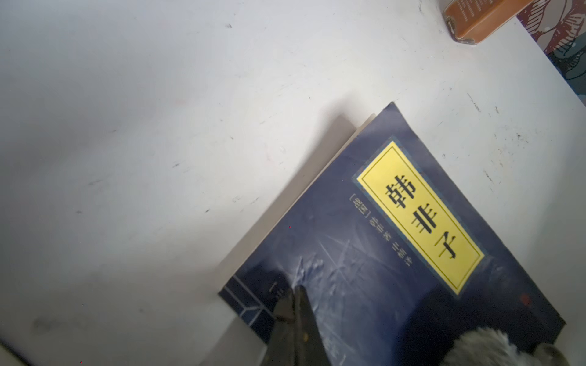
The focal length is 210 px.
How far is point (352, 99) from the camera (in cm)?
15.1
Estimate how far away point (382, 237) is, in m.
0.12
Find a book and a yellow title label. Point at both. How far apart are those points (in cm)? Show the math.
Book: pixel (407, 272), depth ≈ 11.6 cm
Yellow title label: pixel (391, 179), depth ≈ 12.2 cm
Gap in the image plane ≈ 5.0 cm
Depth gap = 12.2 − 11.6 = 0.6 cm
Distance = √(gap in the image plane² + depth gap²) = √(5.0² + 0.6²) = 5.0 cm
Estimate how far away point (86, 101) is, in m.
0.10
